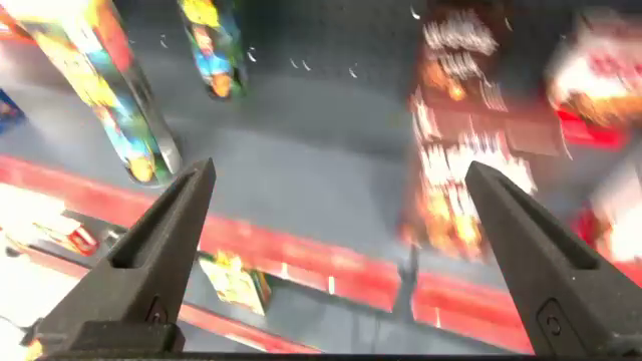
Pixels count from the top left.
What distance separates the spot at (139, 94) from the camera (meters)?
Approximately 0.317 metres.
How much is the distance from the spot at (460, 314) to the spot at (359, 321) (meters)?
Approximately 0.410 metres.
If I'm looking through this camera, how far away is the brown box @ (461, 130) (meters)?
Approximately 0.224 metres.
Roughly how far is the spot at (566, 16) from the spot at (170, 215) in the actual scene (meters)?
Approximately 0.491 metres.
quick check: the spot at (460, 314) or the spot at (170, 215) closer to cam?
The spot at (170, 215).
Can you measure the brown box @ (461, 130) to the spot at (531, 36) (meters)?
Approximately 0.287 metres.
